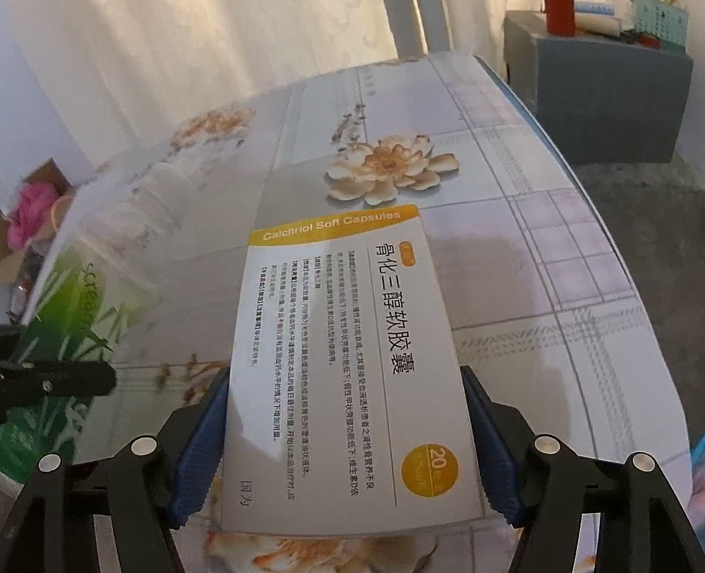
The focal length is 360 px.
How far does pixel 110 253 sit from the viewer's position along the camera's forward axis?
12.73 inches

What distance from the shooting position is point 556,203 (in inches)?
8.38

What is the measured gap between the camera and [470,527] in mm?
120

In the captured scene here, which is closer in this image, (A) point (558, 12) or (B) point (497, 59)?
(A) point (558, 12)

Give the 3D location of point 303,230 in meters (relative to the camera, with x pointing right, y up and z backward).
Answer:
(-0.019, 0.021, -0.134)

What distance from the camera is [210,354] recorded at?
0.211 meters

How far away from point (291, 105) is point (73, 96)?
95.5 cm

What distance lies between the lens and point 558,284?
179 mm

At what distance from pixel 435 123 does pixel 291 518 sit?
0.320 metres

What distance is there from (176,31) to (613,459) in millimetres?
1225

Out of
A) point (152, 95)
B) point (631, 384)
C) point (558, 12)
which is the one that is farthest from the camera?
point (152, 95)

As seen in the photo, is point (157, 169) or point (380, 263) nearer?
point (380, 263)

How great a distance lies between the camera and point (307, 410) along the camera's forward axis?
9.4 centimetres

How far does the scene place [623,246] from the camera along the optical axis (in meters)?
0.654

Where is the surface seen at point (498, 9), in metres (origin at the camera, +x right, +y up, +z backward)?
(0.404, 0.763, -0.703)

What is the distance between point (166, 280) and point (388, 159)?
0.210m

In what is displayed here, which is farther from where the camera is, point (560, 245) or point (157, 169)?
point (157, 169)

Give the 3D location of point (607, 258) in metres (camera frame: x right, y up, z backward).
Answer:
(0.156, 0.017, -0.178)

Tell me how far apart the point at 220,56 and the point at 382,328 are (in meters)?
1.078

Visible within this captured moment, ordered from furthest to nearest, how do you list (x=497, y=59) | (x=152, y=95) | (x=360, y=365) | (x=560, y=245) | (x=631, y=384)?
(x=152, y=95) > (x=497, y=59) > (x=560, y=245) > (x=631, y=384) > (x=360, y=365)

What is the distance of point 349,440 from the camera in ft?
0.286

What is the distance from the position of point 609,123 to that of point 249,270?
103.1 cm

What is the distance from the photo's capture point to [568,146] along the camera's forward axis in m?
0.802
